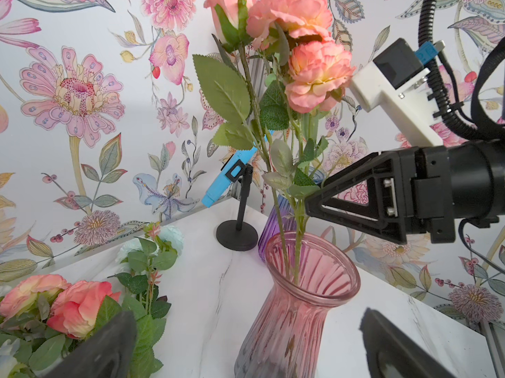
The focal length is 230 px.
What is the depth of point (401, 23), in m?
0.516
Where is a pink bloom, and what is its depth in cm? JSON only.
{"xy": [80, 92], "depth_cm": 39.3}
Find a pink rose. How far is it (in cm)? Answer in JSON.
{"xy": [76, 306], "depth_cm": 29.1}
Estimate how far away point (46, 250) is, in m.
0.436
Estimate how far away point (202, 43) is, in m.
0.550
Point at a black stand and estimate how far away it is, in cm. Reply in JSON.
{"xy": [235, 233], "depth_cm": 60.7}
